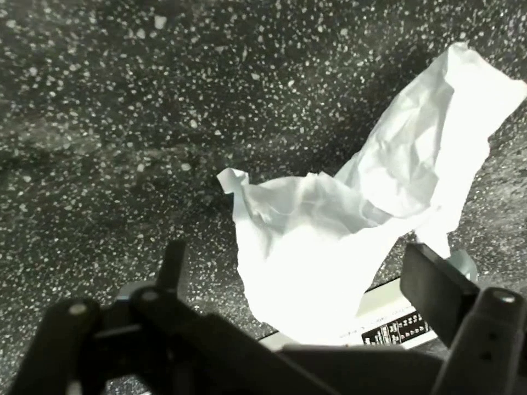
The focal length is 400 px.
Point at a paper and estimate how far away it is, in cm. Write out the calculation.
Location: (321, 224)
Edges: (241, 278), (487, 143)
Size in the image = sqrt((487 - 241)^2 + (278 - 143)^2) = 281 px
Actual size ≈ 14.1 cm
Depth = focal length * actual size / size in the image = 400 * 14.1 / 281 = 20.1 cm
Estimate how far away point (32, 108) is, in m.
0.18
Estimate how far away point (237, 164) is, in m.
0.23
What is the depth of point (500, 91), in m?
0.16
